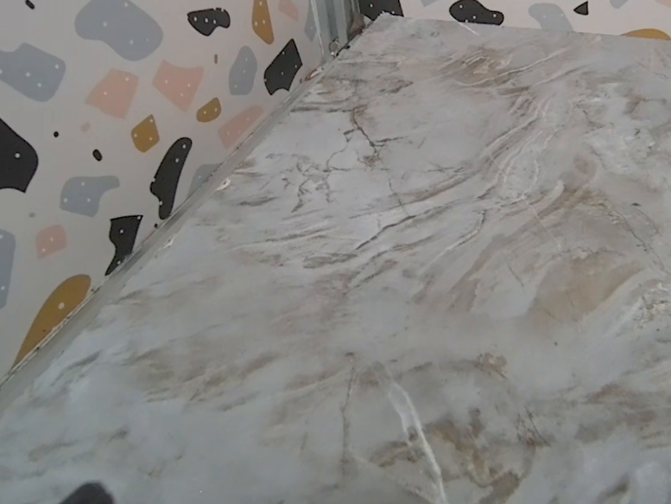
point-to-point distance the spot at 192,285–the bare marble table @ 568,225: 19.5 cm.
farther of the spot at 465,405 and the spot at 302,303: The spot at 302,303.
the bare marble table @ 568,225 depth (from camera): 28.9 cm.
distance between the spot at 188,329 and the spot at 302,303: 5.4 cm.
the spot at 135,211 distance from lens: 40.4 cm.
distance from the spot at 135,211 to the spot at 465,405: 26.5 cm.
